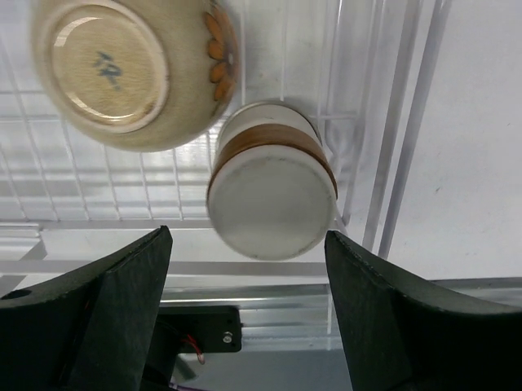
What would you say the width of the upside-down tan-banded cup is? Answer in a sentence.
The upside-down tan-banded cup is roughly 6.2 cm across.

